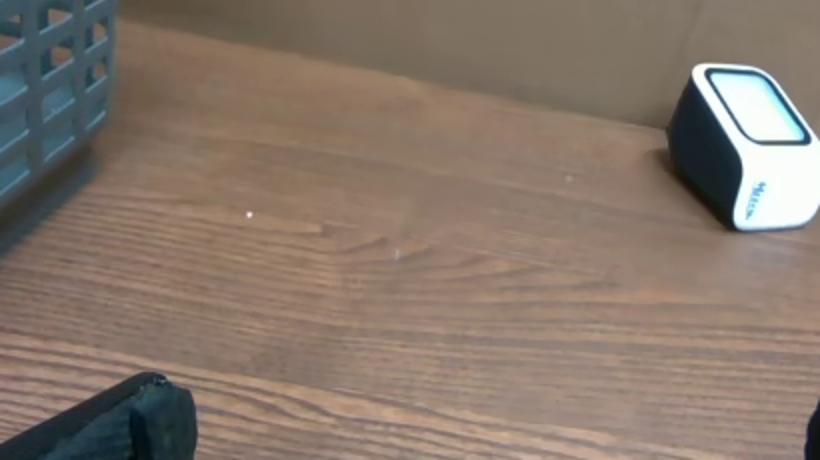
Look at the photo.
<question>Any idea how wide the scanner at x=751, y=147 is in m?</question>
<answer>The scanner at x=751, y=147 is approximately 0.142 m in width.</answer>
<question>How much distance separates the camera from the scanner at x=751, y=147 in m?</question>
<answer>The camera is separated from the scanner at x=751, y=147 by 0.475 m.</answer>
